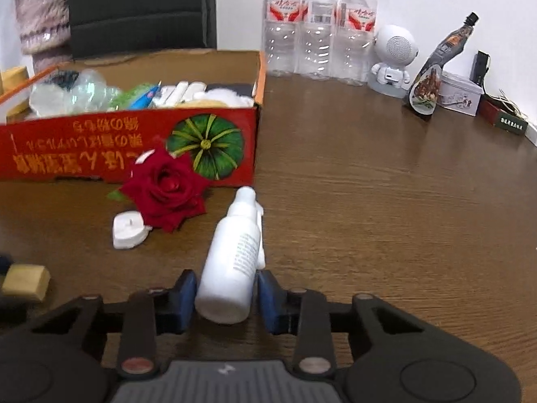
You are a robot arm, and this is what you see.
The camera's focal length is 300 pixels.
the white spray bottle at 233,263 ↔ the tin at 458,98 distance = 578 millimetres
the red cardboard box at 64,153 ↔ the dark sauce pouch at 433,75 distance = 498 millimetres
